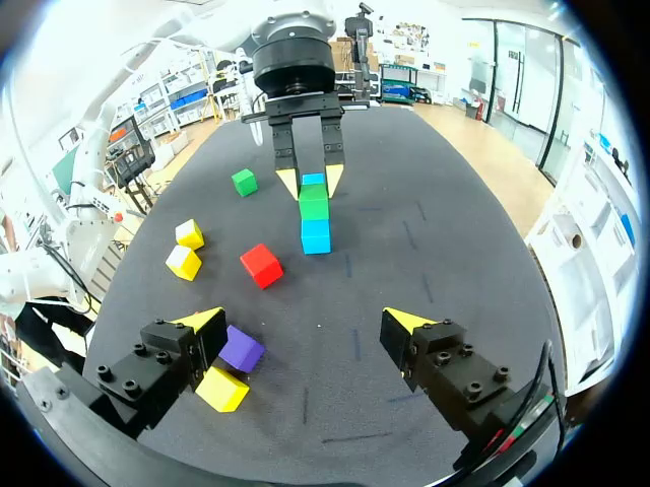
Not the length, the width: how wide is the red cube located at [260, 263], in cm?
About 3.1 cm.

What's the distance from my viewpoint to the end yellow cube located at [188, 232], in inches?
I'd estimate 9.9 in.

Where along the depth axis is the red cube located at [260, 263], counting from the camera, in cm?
Estimated at 21.0 cm.

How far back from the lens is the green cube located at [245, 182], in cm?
Somewhere near 32.3 cm.

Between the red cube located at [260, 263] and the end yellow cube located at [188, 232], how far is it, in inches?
Approximately 4.8 in.

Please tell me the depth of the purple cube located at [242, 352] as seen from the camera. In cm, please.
I'd say 15.0 cm.

